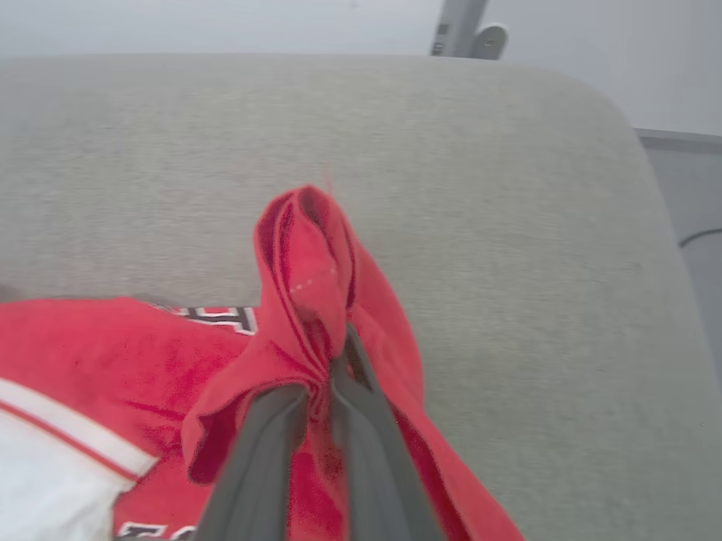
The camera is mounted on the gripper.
garment (x, y): (68, 353)
depth to the point at (533, 510): 21.1 cm
